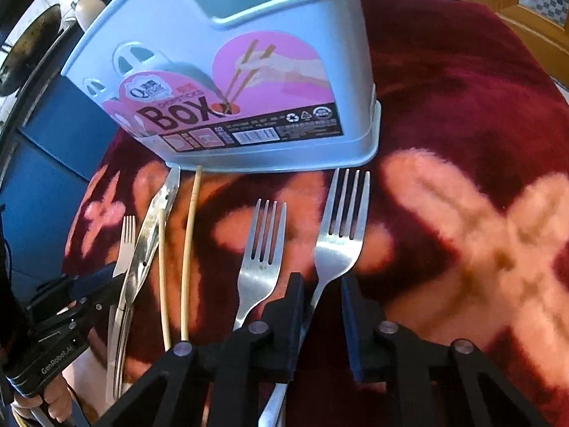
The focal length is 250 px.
Could you tell me how long the pale fork near (x=261, y=260) is in the real world? Roughly is fine. Reply in plain English. Answer: Judging from the image, the pale fork near (x=261, y=260) is about 6 centimetres long.
